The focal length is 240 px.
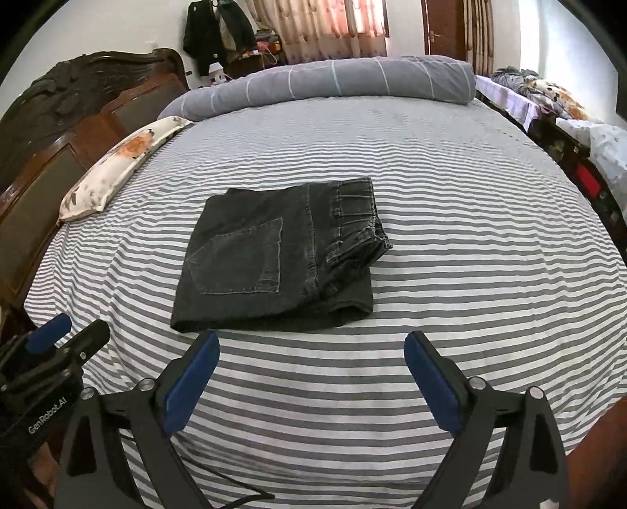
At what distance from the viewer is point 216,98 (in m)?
0.85

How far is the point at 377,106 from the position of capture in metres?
0.68

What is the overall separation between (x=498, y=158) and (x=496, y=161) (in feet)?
0.08

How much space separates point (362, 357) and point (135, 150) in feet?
3.14

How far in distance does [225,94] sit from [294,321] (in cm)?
107.9

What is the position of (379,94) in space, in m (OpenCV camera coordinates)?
(0.273, -0.702, 0.769)

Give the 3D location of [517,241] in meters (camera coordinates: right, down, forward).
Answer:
(0.321, -0.040, 0.275)

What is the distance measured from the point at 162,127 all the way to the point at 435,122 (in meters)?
1.03

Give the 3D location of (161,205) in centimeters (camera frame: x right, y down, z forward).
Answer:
(-33.8, -14.0, 45.7)

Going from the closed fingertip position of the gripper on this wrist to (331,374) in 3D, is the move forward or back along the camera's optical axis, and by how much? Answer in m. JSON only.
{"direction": "forward", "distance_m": 0.096}

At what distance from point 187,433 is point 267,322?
17.5cm

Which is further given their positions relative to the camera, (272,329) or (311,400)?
(272,329)

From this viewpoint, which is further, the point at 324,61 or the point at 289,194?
the point at 324,61

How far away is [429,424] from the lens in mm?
182

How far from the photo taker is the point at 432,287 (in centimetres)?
25.8

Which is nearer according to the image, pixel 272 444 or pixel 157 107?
pixel 272 444

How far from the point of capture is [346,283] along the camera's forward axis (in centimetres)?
26.6

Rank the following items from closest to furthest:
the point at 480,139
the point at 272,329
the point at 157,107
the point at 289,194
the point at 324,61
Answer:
the point at 272,329
the point at 289,194
the point at 480,139
the point at 324,61
the point at 157,107

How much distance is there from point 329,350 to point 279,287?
0.09 m

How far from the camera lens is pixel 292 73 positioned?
2.561ft

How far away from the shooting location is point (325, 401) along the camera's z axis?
0.21m

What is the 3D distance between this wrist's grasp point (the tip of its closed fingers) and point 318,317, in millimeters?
133

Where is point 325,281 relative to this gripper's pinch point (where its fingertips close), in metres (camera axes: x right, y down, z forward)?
(0.013, -0.021, 0.134)

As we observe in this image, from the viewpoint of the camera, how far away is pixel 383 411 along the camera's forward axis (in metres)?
0.20

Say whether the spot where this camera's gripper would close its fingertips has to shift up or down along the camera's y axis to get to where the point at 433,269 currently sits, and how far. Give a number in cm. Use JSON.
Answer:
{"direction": "up", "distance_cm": 3.3}

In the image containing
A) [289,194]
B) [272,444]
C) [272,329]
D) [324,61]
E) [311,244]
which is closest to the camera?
[272,444]

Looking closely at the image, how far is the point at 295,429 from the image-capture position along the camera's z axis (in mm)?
203
